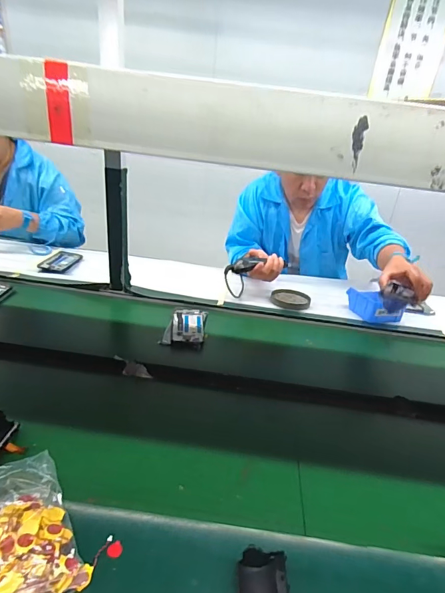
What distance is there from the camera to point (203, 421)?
2.587 ft

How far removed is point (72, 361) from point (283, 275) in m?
0.71

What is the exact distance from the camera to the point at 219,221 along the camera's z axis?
92.97 inches

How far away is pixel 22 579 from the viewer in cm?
35.2

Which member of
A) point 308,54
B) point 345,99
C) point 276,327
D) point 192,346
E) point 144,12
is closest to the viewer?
point 345,99

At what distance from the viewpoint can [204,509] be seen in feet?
1.59

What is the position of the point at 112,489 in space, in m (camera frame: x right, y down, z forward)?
(-0.144, 0.256, 0.479)

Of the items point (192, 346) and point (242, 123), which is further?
point (192, 346)

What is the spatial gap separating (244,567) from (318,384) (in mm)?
860

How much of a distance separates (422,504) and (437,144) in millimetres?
476

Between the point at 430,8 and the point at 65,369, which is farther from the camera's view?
the point at 430,8

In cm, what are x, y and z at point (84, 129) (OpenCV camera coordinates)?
(-9.7, -11.5, 29.1)

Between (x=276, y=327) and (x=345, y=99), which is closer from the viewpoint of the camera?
(x=345, y=99)

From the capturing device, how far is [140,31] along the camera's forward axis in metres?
1.91

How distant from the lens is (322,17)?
204.0 centimetres

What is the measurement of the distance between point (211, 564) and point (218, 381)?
14.16 inches

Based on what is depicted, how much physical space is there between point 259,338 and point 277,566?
0.71 m

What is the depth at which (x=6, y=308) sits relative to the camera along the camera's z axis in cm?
90.6

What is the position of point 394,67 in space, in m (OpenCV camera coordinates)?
(0.854, -1.111, 2.063)

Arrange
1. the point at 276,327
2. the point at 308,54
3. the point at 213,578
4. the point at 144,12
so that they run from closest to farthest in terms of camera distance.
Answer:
the point at 213,578 < the point at 276,327 < the point at 144,12 < the point at 308,54

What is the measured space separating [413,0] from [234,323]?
185.6 cm

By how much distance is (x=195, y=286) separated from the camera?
1.15 metres

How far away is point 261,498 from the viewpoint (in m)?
0.51
